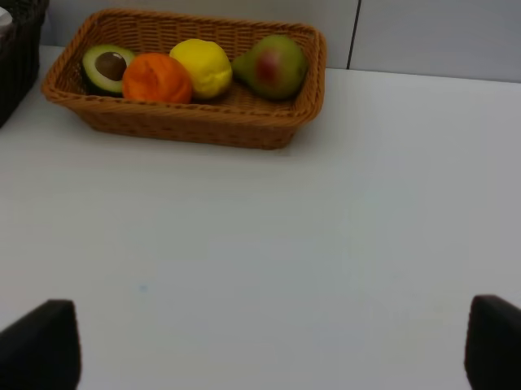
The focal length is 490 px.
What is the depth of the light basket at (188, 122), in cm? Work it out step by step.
Real size ≈ 28.6 cm
Opposite edges: (52, 67), (324, 90)
Size in pixels = √((324 - 52)² + (90 - 67)²) = 273 px
Depth = focal length × real size / size in pixels = 490 × 28.6 / 273 = 51.3 cm
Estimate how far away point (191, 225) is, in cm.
45.7
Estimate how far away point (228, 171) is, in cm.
51.0
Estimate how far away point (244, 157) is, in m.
0.526
